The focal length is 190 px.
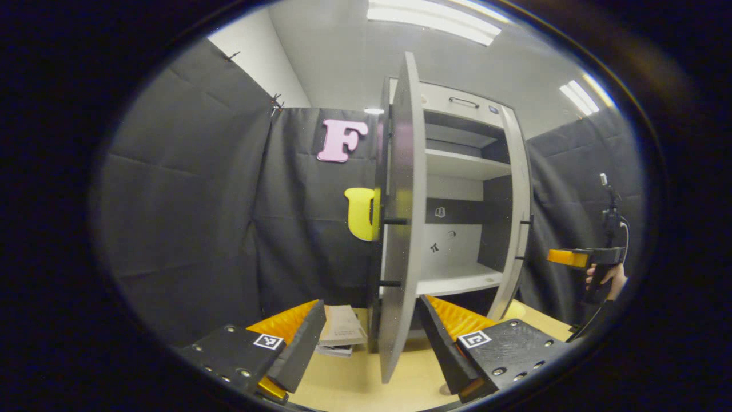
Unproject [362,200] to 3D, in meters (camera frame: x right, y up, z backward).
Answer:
(-0.012, 0.061, -1.022)

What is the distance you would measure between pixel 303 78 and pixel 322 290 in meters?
2.73

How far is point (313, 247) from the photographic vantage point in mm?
967

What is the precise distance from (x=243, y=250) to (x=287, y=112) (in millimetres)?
1030

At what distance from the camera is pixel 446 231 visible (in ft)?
2.48

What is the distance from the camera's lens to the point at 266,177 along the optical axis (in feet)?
3.03

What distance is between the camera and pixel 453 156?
491mm

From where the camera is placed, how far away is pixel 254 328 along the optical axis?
0.08 meters

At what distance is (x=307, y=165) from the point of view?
100.3 cm

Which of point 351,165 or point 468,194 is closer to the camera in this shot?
point 468,194

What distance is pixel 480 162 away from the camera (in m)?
0.50

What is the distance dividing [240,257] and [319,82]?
254.1 cm

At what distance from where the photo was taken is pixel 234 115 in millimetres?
642

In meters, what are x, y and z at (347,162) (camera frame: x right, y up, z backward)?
(-0.101, 0.317, -1.041)

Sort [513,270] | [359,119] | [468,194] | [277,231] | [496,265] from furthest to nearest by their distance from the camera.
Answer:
1. [359,119]
2. [277,231]
3. [468,194]
4. [496,265]
5. [513,270]

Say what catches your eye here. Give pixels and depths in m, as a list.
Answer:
- small grey cabinet (463, 189): 0.753 m

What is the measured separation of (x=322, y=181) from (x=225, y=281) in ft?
2.64

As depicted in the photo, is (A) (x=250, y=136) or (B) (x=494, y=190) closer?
(B) (x=494, y=190)
